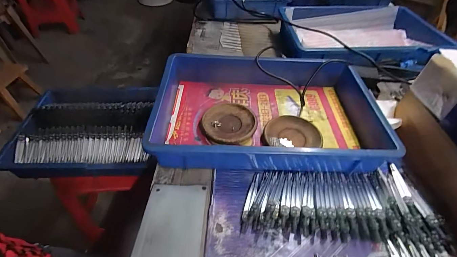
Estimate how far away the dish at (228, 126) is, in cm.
51.3
